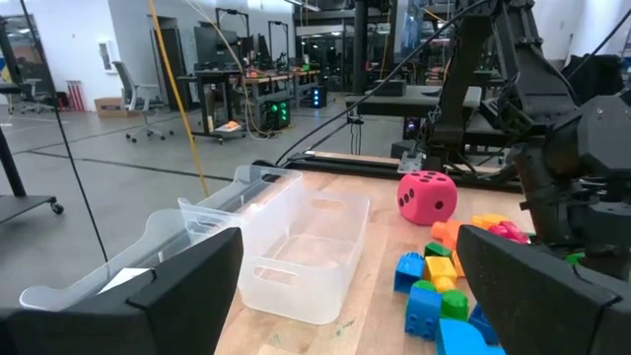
Operator: Could the gripper sweep through the whole right half of the photo and hit the orange block at <444, 232>?
Options: no | yes
Robot: yes
Operator: Would `dist(the green block at <455, 307>) > dist(the orange block at <444, 232>)` evaluate to true, with dist measured from the camera?
Options: no | yes
Robot: no
Operator: If the photo were rotated a quarter turn clockwise, would the orange block at <444, 232> end up nearer the top or bottom?
Options: top | bottom
Robot: bottom
Operator: Suppose the image is a map with north at the top. Is the green block at <455, 307> north of the orange block at <444, 232>?
Options: no | yes
Robot: no
Operator: If you cropped rows off the top of the photo one at a time, which of the orange block at <444, 232> or the green block at <455, 307> would disappear first?
Options: the orange block | the green block
Robot: the orange block
